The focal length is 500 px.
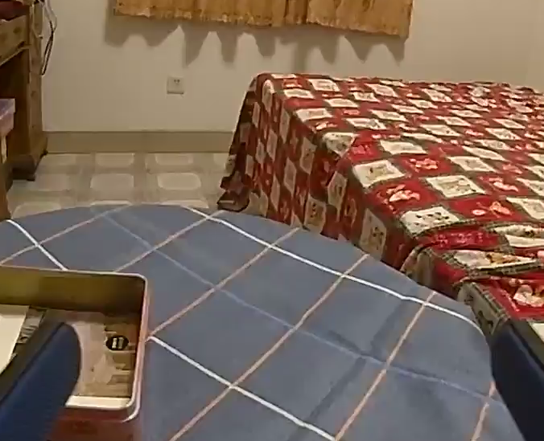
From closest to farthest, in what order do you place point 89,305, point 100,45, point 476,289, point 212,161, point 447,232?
point 89,305, point 476,289, point 447,232, point 100,45, point 212,161

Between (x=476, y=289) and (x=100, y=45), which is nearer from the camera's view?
(x=476, y=289)

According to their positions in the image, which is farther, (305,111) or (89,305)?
(305,111)

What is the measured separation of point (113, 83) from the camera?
229.3cm

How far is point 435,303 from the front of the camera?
1.501 ft

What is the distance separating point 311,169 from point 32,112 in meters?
1.53

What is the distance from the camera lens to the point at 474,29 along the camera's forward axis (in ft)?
8.55

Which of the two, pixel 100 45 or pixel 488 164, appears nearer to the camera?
pixel 488 164

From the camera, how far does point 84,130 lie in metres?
2.37

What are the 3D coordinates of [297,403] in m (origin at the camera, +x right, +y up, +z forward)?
(0.019, -0.138, 0.354)

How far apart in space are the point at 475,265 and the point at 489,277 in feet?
0.11

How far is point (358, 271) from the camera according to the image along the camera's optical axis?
512 millimetres

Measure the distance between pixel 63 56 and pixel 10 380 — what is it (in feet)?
7.97

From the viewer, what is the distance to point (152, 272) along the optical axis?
48.7 centimetres

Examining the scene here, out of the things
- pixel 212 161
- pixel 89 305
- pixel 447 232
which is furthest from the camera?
pixel 212 161

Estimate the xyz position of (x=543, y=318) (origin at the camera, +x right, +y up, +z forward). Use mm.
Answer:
(287, -109, 462)

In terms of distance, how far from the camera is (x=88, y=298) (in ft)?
1.34

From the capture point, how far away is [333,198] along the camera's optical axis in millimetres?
967

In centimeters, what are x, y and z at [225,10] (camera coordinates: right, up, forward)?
(-22.4, 99.3, 219.0)

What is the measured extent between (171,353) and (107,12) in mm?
2158

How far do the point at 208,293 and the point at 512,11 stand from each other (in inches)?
116.61

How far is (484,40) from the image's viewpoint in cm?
265.2

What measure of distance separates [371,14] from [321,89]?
1240mm
